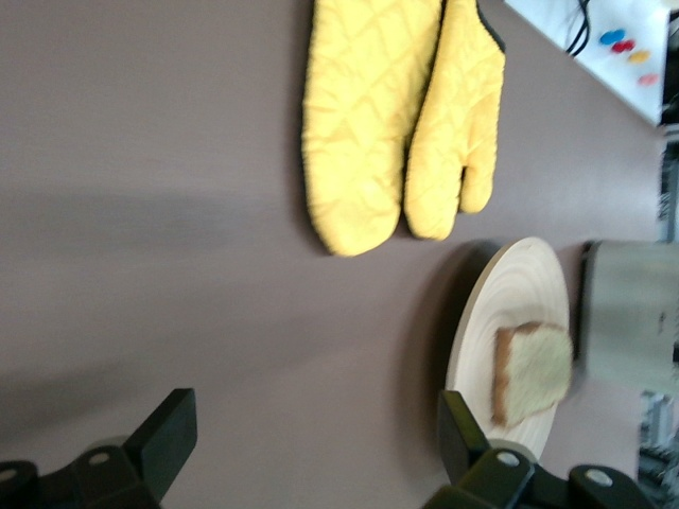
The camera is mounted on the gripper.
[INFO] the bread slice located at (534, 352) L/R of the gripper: Right
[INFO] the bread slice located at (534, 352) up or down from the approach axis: Down
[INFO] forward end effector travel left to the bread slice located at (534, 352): 0.32 m
